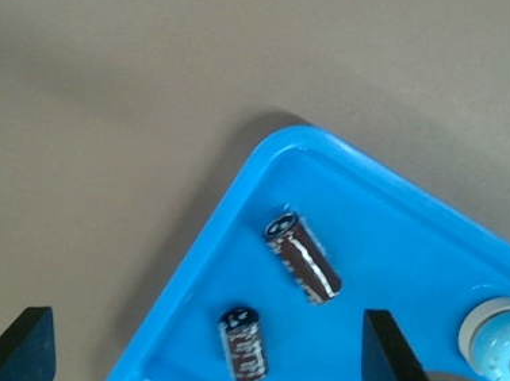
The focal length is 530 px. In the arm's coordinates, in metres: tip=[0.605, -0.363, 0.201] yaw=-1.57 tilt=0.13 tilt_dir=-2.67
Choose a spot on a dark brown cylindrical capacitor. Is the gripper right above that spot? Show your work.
Dark brown cylindrical capacitor: pixel (288, 238)
Spot straight below the gripper: (208, 168)
Gap right in the picture: about 0.052 m
Gap up in the picture: about -0.043 m
Picture right, in the arm's axes = (cos(yaw), sin(yaw)) = (cos(-1.57), sin(-1.57)) = (0.001, -1.000)
Picture up, in the arm's axes = (-sin(yaw), cos(yaw)) = (1.000, 0.001)
Move = gap right * picture right + gap up * picture up = 0.052 * (0.001, -1.000) + (-0.043) * (1.000, 0.001) = (-0.043, -0.052) m
Target = tip + move = (0.605, -0.363) + (-0.043, -0.052) = (0.562, -0.415) m
Distance to move = sqrt((-0.043)^2 + (-0.052)^2) = 0.067 m
Lined up (within 0.02 m)? 0.067 >= 0.02, so no
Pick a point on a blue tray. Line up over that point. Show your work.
Blue tray: pixel (409, 258)
Spot straight below the gripper: (208, 168)
Gap right in the picture: about 0.146 m
Gap up in the picture: about -0.075 m
Picture right, in the arm's axes = (cos(yaw), sin(yaw)) = (cos(-1.57), sin(-1.57)) = (0.001, -1.000)
Picture up, in the arm's axes = (-sin(yaw), cos(yaw)) = (1.000, 0.001)
Move = gap right * picture right + gap up * picture up = 0.146 * (0.001, -1.000) + (-0.075) * (1.000, 0.001) = (-0.075, -0.146) m
Target = tip + move = (0.605, -0.363) + (-0.075, -0.146) = (0.530, -0.509) m
Distance to move = sqrt((-0.075)^2 + (-0.146)^2) = 0.164 m
Already lined up (within 0.02 m)? 0.164 >= 0.02, so no
